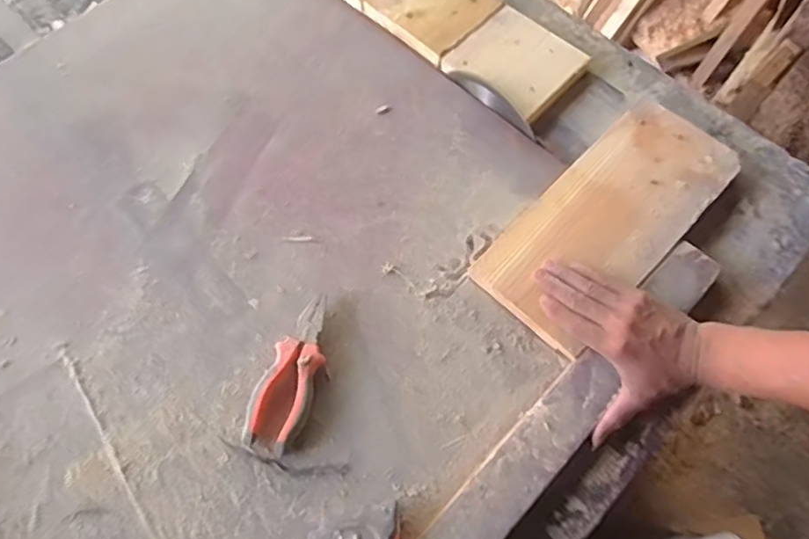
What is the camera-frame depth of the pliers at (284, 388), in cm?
62.8
